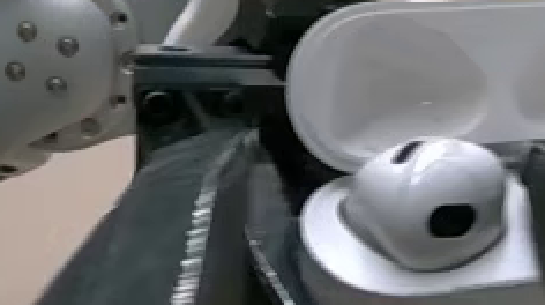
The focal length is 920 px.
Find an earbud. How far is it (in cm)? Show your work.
Position in the image: (423, 204)
Opposite edges: (345, 204), (502, 204)
Apparent span = 502 − 345 = 157 px
Real span ≈ 2.0 cm
Depth = focal length × real span / apparent span = 920 × 2.0 / 157 = 11.7 cm
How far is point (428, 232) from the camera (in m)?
0.111
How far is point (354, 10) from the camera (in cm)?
12.2
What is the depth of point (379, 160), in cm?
11.8
